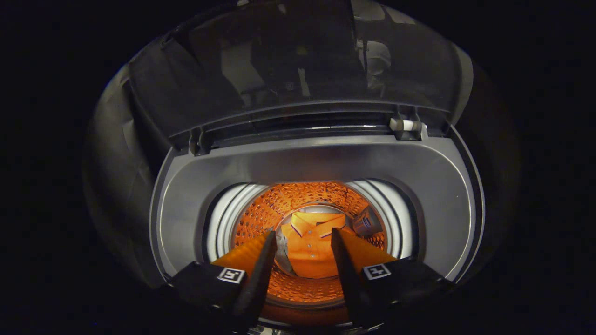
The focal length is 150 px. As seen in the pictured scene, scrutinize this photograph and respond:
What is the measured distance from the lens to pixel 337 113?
0.125 m

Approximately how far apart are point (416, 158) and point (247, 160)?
0.169 meters

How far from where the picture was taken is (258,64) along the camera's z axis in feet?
0.269

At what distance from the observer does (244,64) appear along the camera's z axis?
8.0 cm

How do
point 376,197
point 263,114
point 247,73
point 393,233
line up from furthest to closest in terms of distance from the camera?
point 376,197
point 393,233
point 263,114
point 247,73

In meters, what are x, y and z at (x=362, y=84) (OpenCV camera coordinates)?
(0.047, -0.081, 0.094)

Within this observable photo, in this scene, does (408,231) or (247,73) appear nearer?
(247,73)

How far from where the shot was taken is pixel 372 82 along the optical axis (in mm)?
90

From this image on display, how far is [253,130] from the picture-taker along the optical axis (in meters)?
0.147

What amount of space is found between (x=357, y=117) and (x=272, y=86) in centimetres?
8.1

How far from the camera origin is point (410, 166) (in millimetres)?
127

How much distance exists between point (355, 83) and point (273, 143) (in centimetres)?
9.4

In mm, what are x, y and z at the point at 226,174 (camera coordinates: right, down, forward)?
(-95, 2, 172)

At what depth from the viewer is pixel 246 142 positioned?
14.7 centimetres

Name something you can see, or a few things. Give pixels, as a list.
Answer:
- collared shirt [309,249]
- perforated drum [260,209]

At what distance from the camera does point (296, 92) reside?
107mm

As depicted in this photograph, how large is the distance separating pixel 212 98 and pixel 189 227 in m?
0.181

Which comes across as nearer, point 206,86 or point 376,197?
point 206,86
